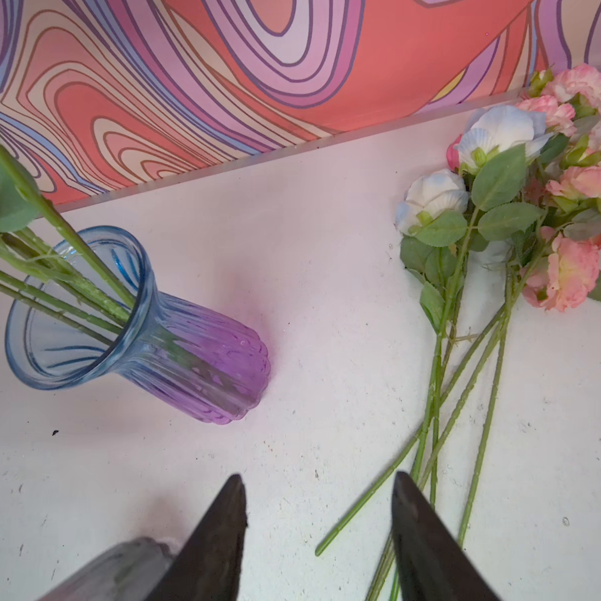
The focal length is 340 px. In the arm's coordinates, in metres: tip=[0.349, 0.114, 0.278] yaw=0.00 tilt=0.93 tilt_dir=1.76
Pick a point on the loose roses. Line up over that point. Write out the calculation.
Loose roses: at (500, 208)
Going straight down, the gripper lands at: (377, 474)
Error right in the image ~ 0.144 m
Error up in the image ~ 0.218 m
Image right, in the arm's axes = (cos(yaw), sin(yaw)) = (cos(0.00), sin(0.00)) = (1.000, 0.000)
Image up, in the arm's axes = (-sin(yaw), cos(yaw)) = (0.000, 1.000)
Move = error right * image right + error up * image up = 0.144 * (1.000, 0.000) + 0.218 * (0.000, 1.000) = (0.144, 0.218) m
Target = tip + move = (0.349, 0.114) + (0.144, 0.218) = (0.493, 0.332) m
Distance to move = sqrt(0.144**2 + 0.218**2) = 0.261 m
Lined up already (within 0.02 m)? 0.261 >= 0.02, so no
